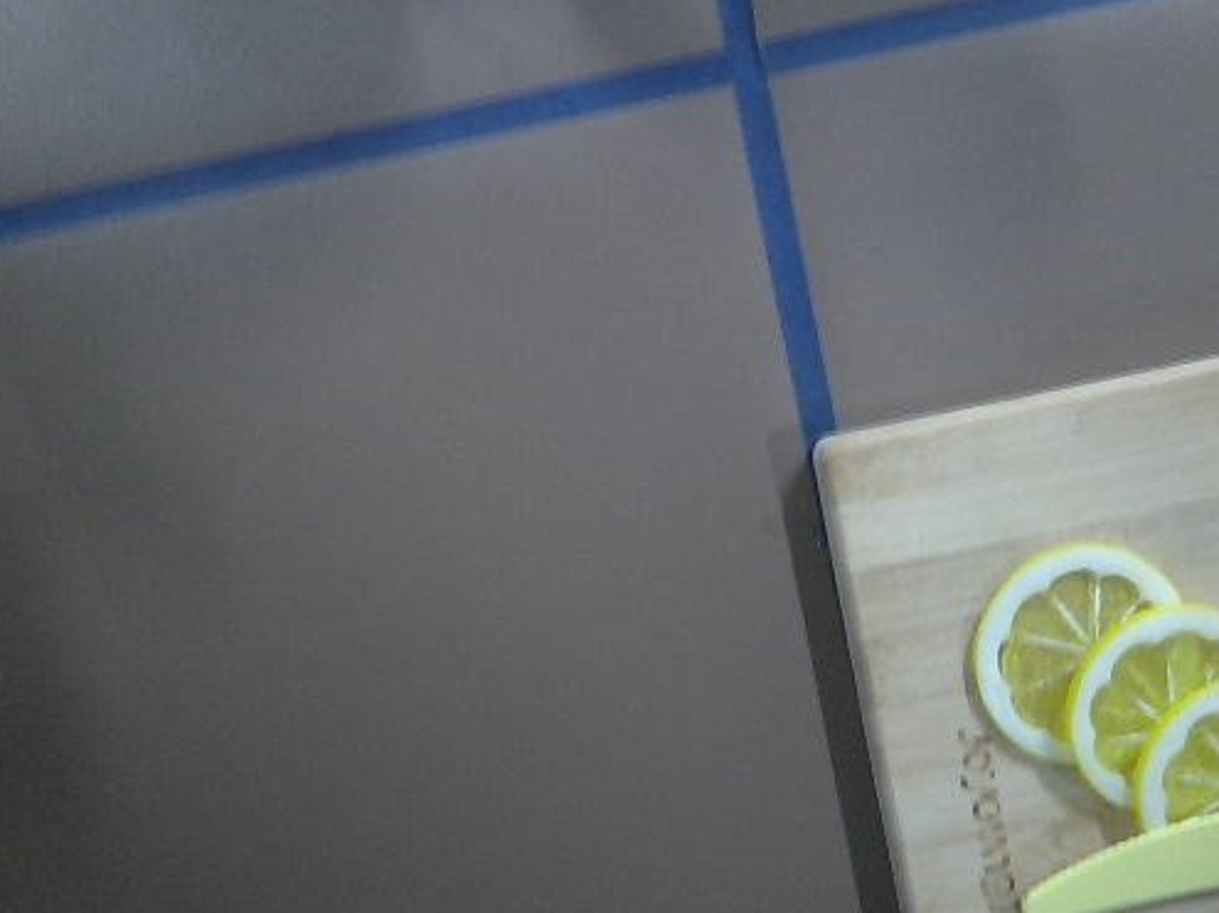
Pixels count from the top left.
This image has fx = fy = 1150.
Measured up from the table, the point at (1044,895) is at 0.019m.
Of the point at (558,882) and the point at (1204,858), the point at (1204,858) is higher.
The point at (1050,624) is 0.018m above the table.
